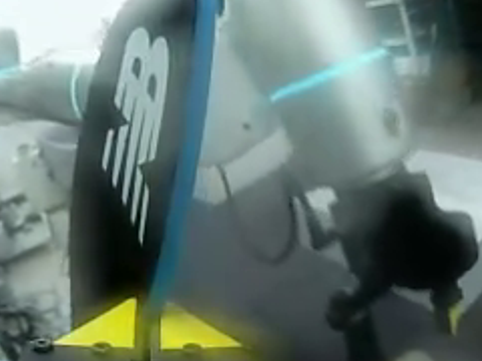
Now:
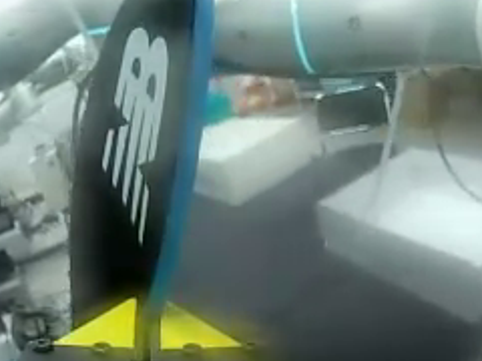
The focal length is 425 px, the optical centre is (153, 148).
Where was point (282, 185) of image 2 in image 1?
[261, 183]
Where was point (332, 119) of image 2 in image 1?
hidden
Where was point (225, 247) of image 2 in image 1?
[204, 245]
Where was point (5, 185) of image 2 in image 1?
out of view
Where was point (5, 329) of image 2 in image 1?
out of view
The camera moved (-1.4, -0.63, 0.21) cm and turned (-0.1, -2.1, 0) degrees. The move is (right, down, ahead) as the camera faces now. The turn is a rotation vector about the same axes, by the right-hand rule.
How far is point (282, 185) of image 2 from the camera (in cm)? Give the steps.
Match in image 1: (261, 183)
Lens distortion: small
With the camera's turn undone = (261, 183) rotated by (0.1, 2.1, 0) degrees = (278, 183)
Disparity in x = 278 - 282 = -4 px, too small to triangulate
Depth ≈ 114.1 cm
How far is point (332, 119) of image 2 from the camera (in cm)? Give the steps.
Match in image 1: hidden, so can't triangulate
Depth ≈ 175.8 cm
